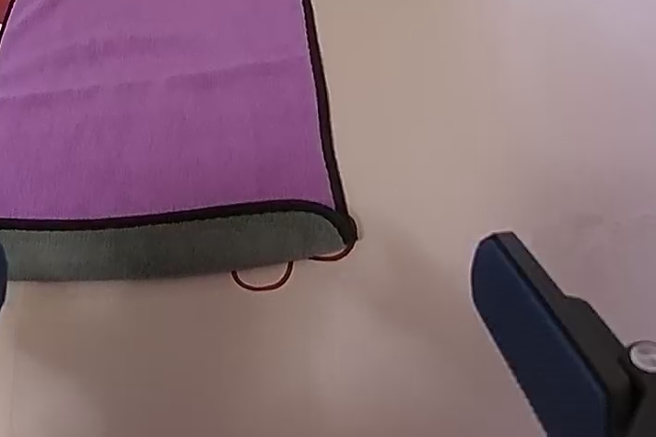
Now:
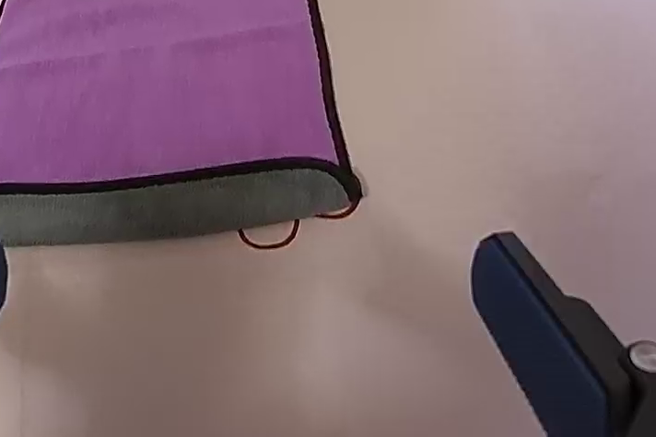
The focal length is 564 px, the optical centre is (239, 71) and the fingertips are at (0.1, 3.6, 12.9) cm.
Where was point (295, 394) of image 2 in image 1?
[287, 432]
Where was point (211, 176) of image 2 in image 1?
[204, 217]
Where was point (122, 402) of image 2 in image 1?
out of view
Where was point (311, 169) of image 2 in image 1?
[305, 212]
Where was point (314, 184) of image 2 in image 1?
[307, 226]
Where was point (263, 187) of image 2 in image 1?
[256, 228]
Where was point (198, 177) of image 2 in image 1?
[191, 218]
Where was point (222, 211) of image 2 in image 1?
[215, 252]
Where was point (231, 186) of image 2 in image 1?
[224, 227]
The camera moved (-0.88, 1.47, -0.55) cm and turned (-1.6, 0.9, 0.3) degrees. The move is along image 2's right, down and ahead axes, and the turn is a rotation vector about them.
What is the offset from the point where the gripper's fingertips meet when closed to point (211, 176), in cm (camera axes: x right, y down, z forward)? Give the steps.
Match in image 1: (204, 217)
Lens distortion: small
Without the rotation = (204, 217) rotated by (1.6, -0.9, -0.3) degrees = (196, 201)
Shift in y = 201 - 176 = 25 px
Pixels from centre = 201 - 71 = 130 px
Depth = (focal length * move down - pixels from centre * move ahead) / shift = (564 * 1.47 - 130 * (-0.55)) / 25 = (829.08 - (-71.5)) / 25 = 900.58 / 25 = 36.0 cm
Right of the camera = (x - centre x) * depth / focal length = (211 - 239) * 36.0 / 564 = -1.8 cm
Down from the camera = (y - centre y) * depth / focal length = (176 - 71) * 36.0 / 564 = 6.7 cm
Offset = (right, down, depth) - fingertips = (-1.8, 6.7, 36.0) - (0.1, 3.6, 12.9) = (-1.9, 3.1, 23.1) cm
Between the fingers? no
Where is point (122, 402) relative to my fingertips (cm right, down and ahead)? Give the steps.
Match in image 1: out of view, so can't triangulate
Estimated depth ≈ 29.0 cm
Right of the camera ≈ -7.0 cm
Down from the camera ≈ 19.7 cm
Offset = (right, down, depth) - fingertips = (-7.0, 19.7, 29.0) - (0.1, 3.6, 12.9) = (-7.1, 16.1, 16.1) cm
Between the fingers? no
